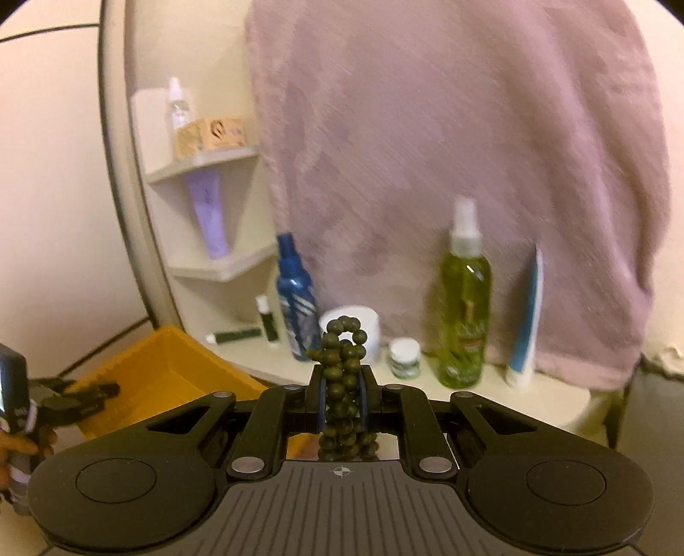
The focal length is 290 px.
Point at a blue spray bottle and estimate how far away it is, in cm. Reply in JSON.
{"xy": [295, 286], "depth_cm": 31.3}
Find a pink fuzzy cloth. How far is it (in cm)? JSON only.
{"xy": [393, 109], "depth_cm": 21.5}
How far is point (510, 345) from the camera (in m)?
0.257
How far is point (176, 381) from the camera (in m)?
0.370
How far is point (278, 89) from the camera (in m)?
0.244
